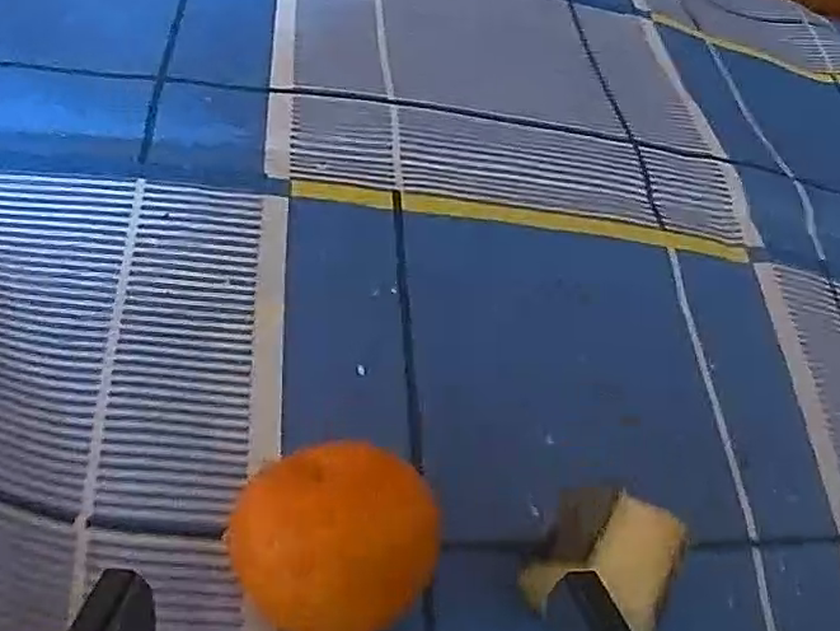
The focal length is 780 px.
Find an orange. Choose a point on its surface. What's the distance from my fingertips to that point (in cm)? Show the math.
Where the fingertips would meet: at (347, 581), depth ~ 13.1 cm
Orange: at (331, 537), depth ~ 14.0 cm
Forward = object depth - fingertip depth = 14.0 - 13.1 = 0.9 cm
Right of the fingertips ~ -0.3 cm
Down from the fingertips ~ -0.6 cm
Straight-line distance = sqrt(forward**2 + right**2 + down**2) = sqrt(0.9**2 + (-0.3)**2 + (-0.6)**2) = 1.1 cm
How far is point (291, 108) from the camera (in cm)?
25.1
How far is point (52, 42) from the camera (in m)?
0.248
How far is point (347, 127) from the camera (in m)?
0.250
